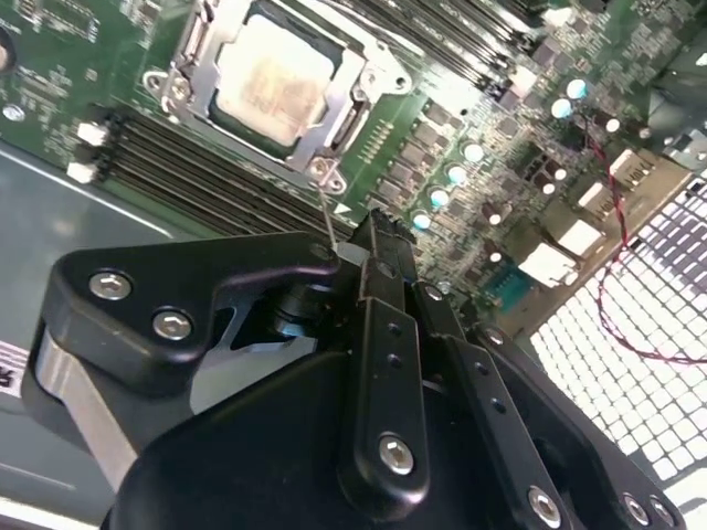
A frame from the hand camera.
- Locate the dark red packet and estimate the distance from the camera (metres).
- I don't see the dark red packet anywhere in the frame.
